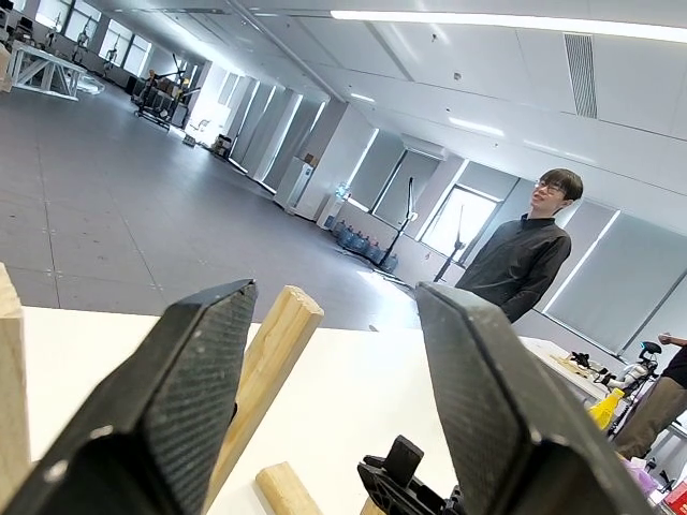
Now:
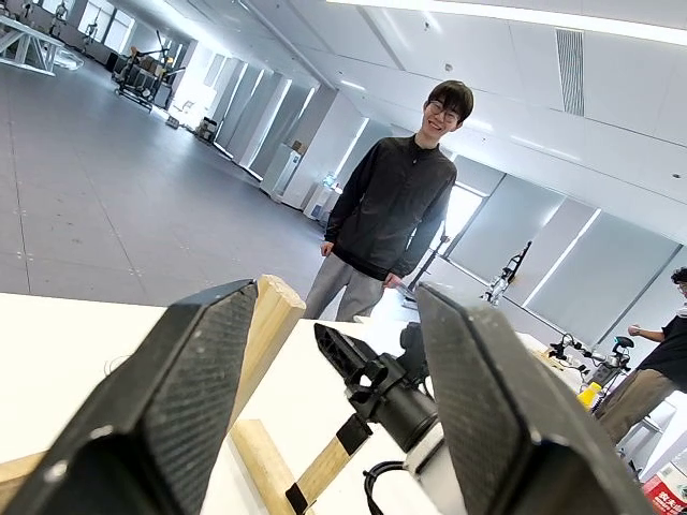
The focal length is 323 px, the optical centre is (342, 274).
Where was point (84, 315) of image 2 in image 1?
[117, 328]
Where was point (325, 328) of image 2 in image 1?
moved
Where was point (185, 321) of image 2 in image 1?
on the gripper
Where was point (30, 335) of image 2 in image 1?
[70, 347]
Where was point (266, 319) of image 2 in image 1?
[289, 327]
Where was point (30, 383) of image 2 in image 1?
[71, 391]
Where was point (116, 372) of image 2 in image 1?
on the gripper
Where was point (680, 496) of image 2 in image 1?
out of view
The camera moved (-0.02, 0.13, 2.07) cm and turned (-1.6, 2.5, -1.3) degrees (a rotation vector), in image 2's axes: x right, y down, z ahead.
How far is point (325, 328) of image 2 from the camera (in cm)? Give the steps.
Match in image 1: it moved, so can't triangulate
Depth: about 33.3 cm
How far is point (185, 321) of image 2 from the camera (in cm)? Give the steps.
Match in image 1: it moves with the camera, so can't triangulate
Depth: about 6.7 cm
